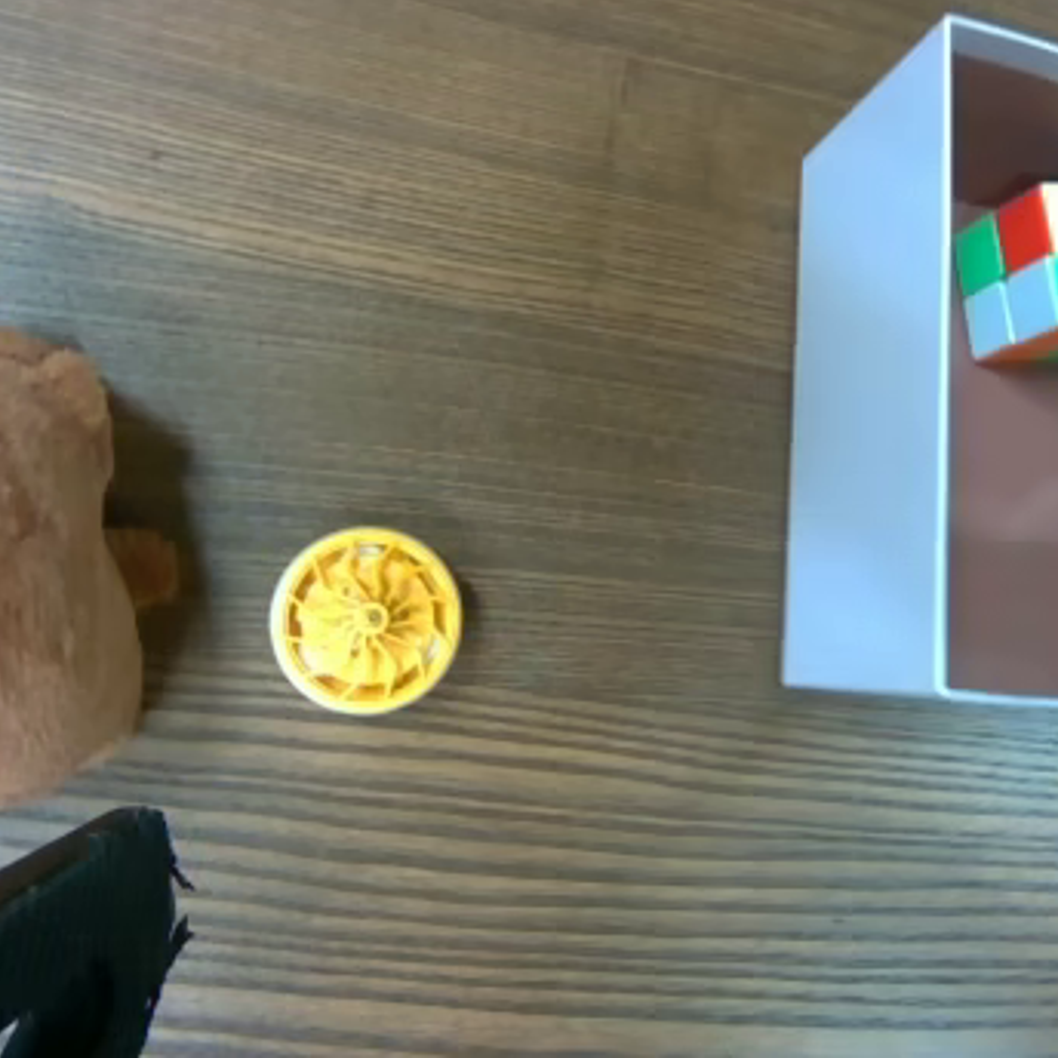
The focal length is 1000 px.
Suppose a camera move to centre the yellow disc is too small. Which side of centre will the yellow disc still be on, left or right?
left
As a diptych made by cutting this image in two, which panel shows the yellow disc, right or left?
left
